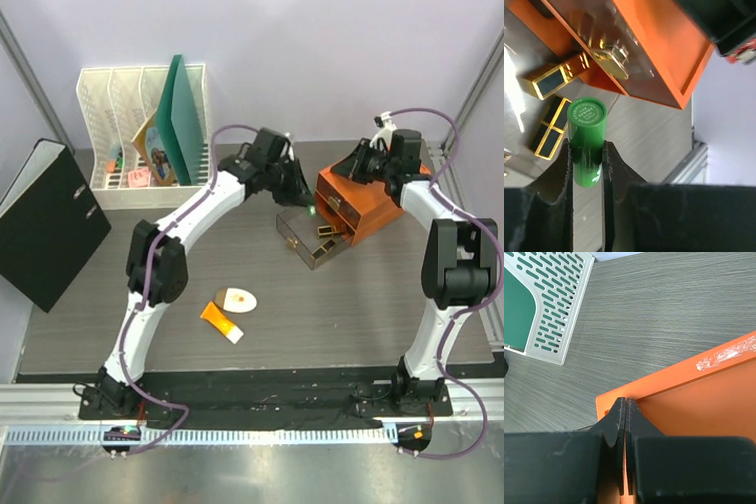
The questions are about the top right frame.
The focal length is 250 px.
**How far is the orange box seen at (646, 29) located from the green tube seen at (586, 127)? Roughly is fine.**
Roughly 4 in in a straight line.

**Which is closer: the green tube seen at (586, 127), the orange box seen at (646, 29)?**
The green tube is nearer.

